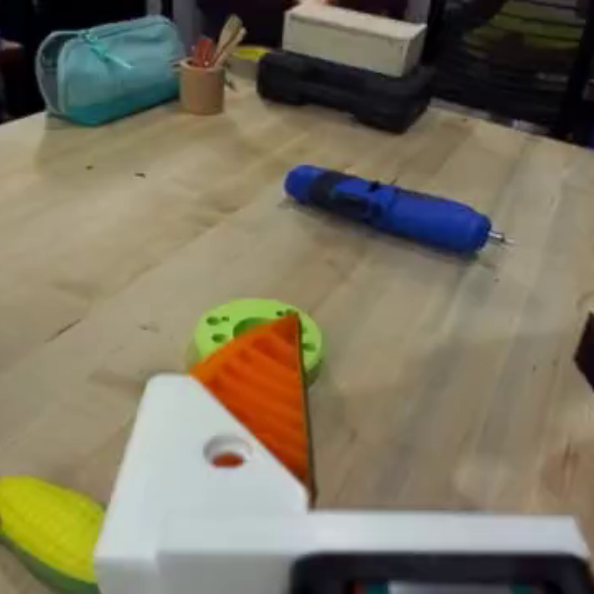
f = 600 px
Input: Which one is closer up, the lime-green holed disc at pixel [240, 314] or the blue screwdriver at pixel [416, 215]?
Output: The lime-green holed disc.
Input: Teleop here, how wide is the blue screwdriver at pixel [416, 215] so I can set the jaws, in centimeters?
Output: About 4.4 cm.
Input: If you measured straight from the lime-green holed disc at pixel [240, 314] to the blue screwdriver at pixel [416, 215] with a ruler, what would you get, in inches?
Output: About 9.0 in.
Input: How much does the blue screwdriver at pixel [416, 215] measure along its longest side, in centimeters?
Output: About 23.4 cm.
